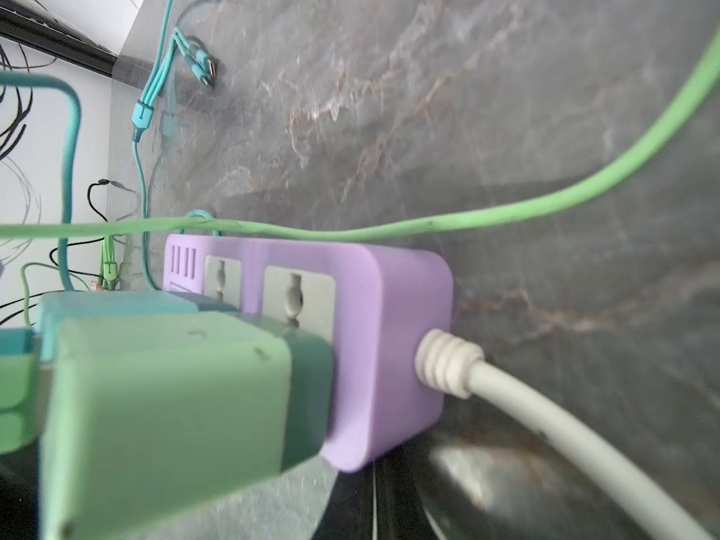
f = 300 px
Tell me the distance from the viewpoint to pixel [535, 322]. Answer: 69 millimeters.
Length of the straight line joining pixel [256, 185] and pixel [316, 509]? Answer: 145 millimeters.
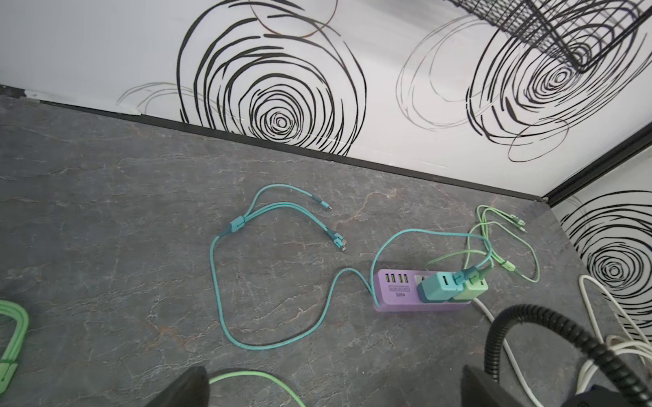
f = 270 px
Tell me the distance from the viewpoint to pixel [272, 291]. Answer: 349 millimeters.
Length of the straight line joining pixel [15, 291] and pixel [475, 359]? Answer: 558 millimeters.
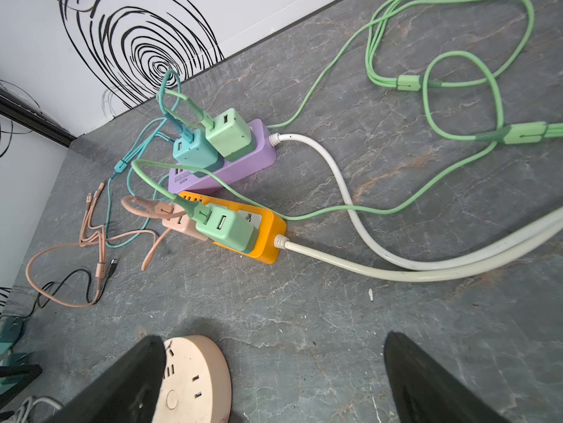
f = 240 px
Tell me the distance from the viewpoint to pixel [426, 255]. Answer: 198 millimeters.
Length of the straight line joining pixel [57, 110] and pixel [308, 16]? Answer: 701 millimeters.
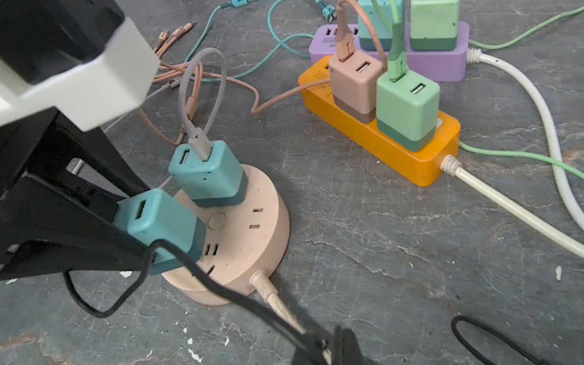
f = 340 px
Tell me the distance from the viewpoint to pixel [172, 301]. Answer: 274 millimeters.
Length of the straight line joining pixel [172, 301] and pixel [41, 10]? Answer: 217 millimeters.
